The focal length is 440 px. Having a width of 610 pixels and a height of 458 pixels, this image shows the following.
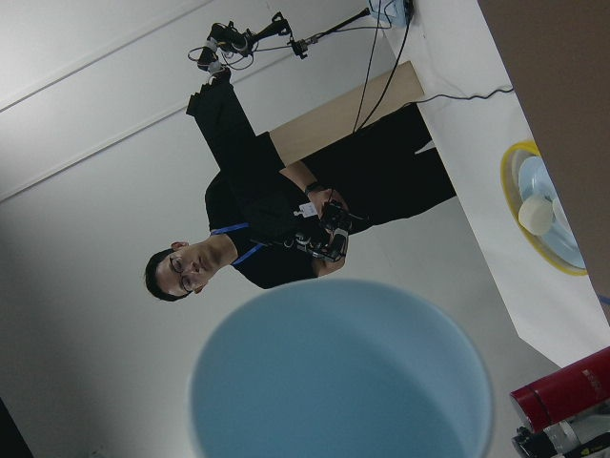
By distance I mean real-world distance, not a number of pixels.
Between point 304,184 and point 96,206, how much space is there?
1445mm

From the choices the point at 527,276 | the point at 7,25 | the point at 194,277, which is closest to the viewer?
the point at 527,276

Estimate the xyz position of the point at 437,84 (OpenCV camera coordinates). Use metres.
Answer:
(0.304, -0.337, 1.018)

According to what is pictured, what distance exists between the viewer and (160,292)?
156.3 centimetres

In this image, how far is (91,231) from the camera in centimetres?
245.9

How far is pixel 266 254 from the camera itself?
158.9 cm

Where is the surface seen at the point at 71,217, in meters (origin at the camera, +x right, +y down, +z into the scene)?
(-1.291, -0.076, 2.449)

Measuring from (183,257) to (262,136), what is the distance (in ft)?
1.949

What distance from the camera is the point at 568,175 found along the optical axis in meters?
0.496

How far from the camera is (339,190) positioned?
157.8 centimetres

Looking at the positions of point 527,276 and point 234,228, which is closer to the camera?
point 527,276

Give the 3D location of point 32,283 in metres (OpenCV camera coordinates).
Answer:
(-1.530, 0.298, 2.482)

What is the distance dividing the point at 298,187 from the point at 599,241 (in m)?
1.164

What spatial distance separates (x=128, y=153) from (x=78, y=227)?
50.1 cm

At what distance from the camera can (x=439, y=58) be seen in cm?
94.1

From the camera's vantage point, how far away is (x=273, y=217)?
3.759 feet

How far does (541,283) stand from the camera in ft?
3.188

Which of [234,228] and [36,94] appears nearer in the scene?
[234,228]

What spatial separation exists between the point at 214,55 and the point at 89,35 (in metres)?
1.623

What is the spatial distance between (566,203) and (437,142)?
706mm

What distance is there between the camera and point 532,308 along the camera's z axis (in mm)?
1097

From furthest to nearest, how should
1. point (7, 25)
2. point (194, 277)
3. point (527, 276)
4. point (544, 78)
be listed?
point (7, 25) → point (194, 277) → point (527, 276) → point (544, 78)

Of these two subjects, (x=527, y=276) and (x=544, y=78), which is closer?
(x=544, y=78)
